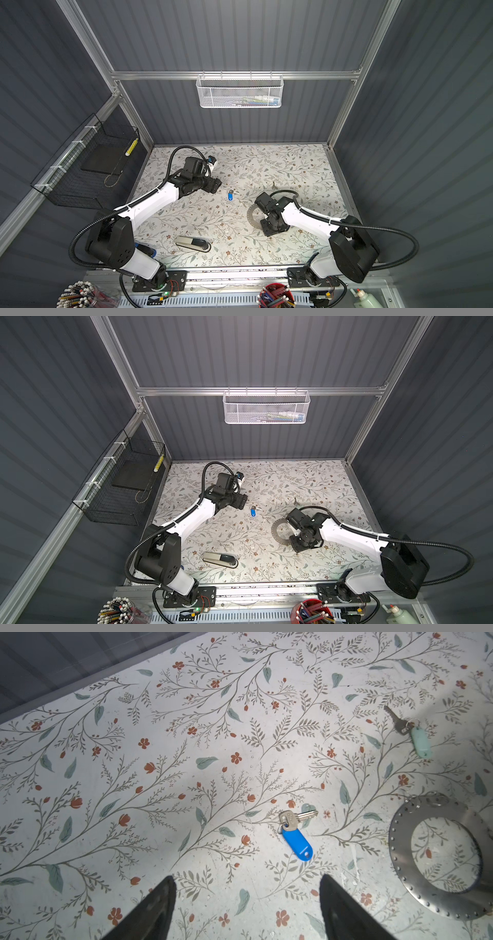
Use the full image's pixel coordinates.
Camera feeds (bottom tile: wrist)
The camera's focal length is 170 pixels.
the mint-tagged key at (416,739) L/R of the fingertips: Right.
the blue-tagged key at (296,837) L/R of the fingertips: Right.
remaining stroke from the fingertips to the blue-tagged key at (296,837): 0.11 m.
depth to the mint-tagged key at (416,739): 0.26 m.
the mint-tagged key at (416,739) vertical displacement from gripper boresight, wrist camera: Up 0.03 m.
